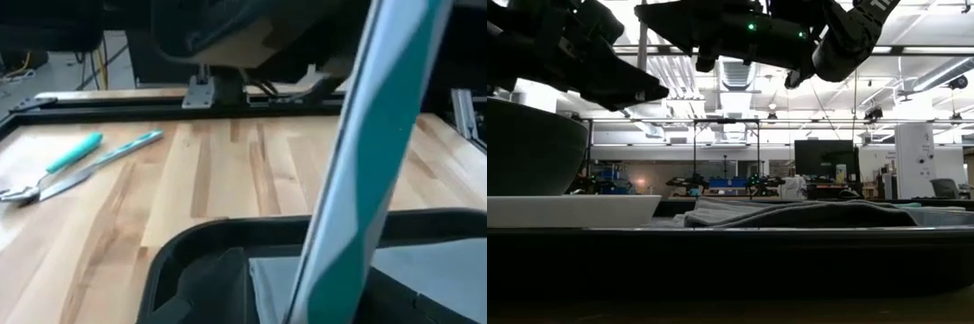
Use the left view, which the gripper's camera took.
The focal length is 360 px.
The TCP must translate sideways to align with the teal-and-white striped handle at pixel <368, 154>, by one centimetre to the right.
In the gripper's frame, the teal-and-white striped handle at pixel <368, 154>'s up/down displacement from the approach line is four centimetres up.
